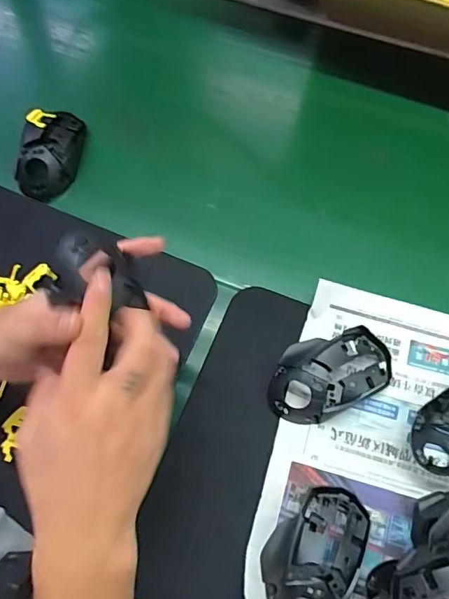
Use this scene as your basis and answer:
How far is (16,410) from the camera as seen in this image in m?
0.454

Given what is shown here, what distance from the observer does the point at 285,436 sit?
445mm

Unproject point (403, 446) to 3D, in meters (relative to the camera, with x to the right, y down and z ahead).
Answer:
(0.163, 0.134, 0.438)

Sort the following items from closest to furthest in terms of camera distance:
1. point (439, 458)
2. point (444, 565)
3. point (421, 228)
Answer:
point (444, 565), point (439, 458), point (421, 228)

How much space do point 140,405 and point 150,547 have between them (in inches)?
8.08

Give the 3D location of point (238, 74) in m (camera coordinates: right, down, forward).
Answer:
(0.018, -0.281, 0.609)

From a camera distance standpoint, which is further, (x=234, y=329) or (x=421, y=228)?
(x=421, y=228)

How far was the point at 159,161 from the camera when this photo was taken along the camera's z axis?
581mm

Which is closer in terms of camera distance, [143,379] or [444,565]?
[143,379]

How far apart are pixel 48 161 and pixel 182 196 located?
151 mm

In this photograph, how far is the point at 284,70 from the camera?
24.07 inches

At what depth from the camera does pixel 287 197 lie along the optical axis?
1.800ft

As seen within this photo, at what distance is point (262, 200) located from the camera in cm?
54.8

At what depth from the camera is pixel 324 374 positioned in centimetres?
43.5

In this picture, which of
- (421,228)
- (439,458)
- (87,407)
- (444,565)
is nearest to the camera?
(87,407)

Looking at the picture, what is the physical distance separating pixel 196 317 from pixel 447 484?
0.903 ft

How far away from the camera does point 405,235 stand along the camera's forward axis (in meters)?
0.533

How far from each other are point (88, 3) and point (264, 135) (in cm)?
34.0

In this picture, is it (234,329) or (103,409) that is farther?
(234,329)

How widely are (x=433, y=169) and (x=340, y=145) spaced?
0.110 m

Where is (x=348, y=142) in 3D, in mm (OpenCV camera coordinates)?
(147, -186, 574)

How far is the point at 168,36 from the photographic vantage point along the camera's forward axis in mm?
635

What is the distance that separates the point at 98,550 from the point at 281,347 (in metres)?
0.249
